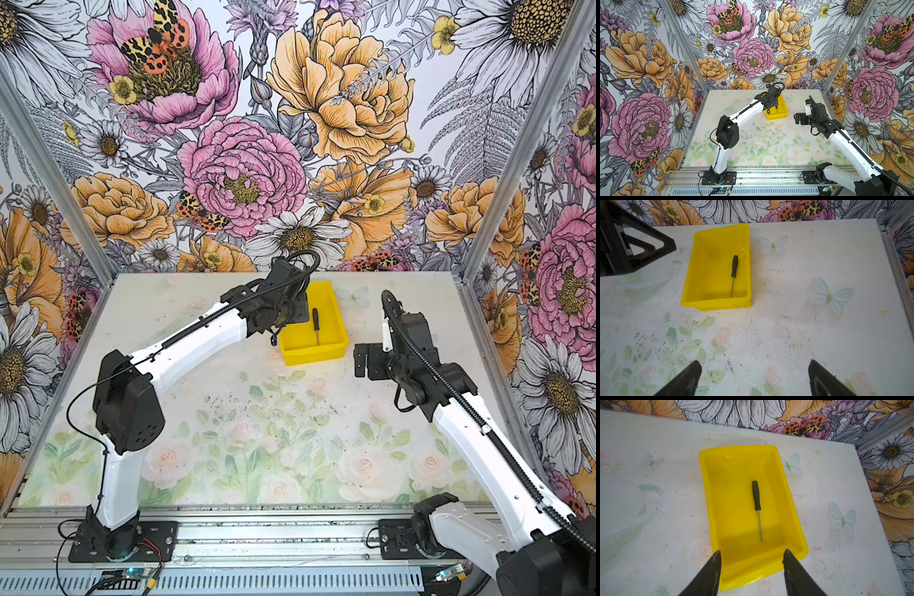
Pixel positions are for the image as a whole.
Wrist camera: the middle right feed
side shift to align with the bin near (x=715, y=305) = Left 8.8 cm.
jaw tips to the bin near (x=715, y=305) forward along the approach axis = 16.7 cm.
